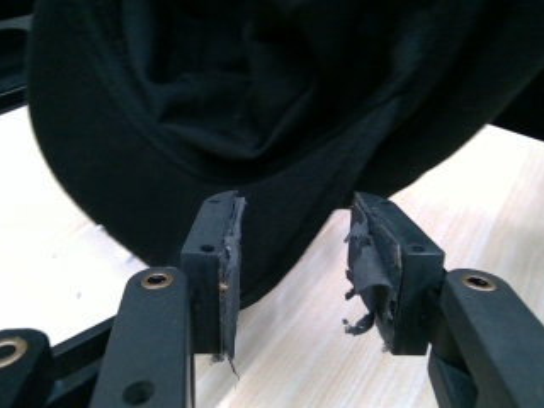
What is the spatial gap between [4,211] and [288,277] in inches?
9.78

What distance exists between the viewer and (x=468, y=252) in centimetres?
29.4

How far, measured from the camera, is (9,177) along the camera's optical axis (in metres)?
0.342

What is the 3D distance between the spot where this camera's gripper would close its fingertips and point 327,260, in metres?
0.176

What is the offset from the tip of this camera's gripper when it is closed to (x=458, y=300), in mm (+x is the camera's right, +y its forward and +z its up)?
(26, -47, -10)

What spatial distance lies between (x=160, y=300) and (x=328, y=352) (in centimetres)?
18.8

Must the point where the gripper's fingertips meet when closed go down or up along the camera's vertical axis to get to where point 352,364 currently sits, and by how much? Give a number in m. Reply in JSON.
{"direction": "down", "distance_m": 0.090}

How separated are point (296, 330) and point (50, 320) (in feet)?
0.529

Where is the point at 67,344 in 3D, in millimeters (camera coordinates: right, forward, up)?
(-36, 64, -25)

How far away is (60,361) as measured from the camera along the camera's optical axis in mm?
62

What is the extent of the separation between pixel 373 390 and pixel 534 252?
0.187 metres

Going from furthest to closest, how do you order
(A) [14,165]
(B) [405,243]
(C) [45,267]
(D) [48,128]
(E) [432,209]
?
(A) [14,165] > (E) [432,209] > (C) [45,267] > (D) [48,128] > (B) [405,243]

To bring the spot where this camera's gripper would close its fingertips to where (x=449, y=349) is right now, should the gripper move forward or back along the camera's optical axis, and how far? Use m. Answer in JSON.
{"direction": "back", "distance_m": 0.042}

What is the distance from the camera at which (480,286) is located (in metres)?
0.071

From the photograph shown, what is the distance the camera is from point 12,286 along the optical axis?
0.836 ft

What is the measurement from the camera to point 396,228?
0.087 metres

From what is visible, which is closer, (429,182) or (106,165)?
(106,165)

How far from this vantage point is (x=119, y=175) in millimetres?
180

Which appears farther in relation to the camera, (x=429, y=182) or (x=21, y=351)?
(x=429, y=182)

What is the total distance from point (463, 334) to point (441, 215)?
28.6 centimetres

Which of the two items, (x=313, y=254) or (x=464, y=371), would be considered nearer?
(x=464, y=371)

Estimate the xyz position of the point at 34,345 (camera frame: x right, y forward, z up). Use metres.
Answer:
(-0.037, 0.056, -0.022)

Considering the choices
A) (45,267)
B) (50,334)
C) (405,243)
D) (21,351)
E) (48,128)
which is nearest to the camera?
(21,351)

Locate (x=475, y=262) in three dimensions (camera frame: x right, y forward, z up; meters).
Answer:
(0.157, 0.287, -0.046)

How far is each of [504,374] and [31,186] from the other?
1.258 feet

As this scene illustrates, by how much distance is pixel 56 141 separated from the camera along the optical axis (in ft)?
0.583

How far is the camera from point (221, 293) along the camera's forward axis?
7.8 cm
